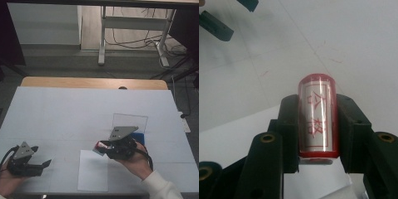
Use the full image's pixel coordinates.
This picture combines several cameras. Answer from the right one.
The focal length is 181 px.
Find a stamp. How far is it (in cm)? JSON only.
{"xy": [318, 119], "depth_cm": 8.8}
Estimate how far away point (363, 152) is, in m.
0.08
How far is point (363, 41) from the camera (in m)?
0.28
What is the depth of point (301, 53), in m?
0.27
